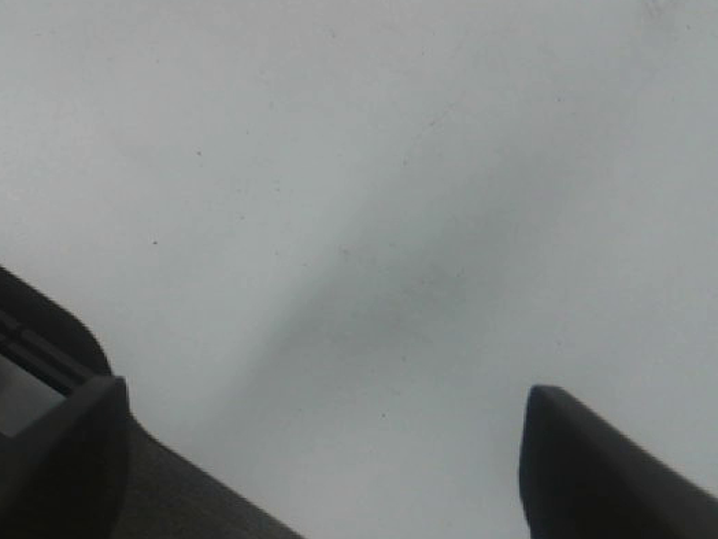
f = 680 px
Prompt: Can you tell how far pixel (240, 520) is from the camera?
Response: 314 millimeters

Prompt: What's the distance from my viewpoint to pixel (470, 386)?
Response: 329 millimeters

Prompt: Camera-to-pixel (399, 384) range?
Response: 322 millimeters

